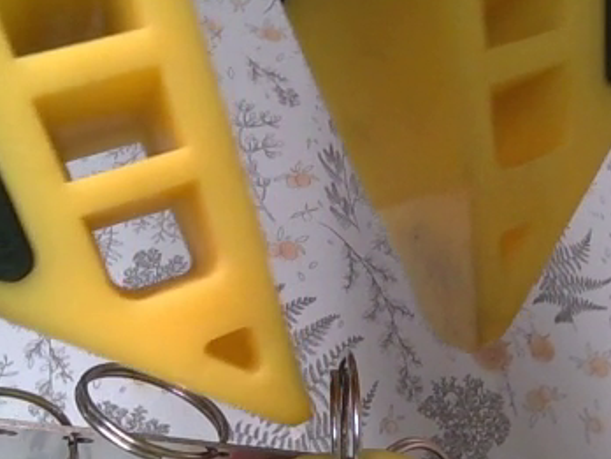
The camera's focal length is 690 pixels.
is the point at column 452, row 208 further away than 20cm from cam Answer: No.
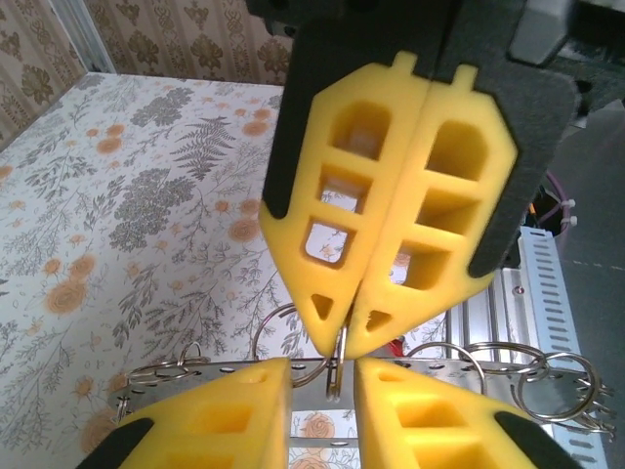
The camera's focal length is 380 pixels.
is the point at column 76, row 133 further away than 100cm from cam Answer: No.
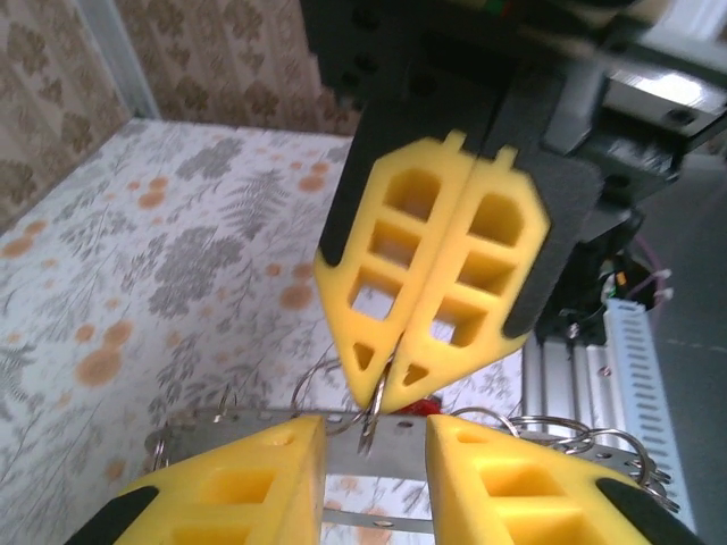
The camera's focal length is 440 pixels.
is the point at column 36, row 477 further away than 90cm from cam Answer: No.
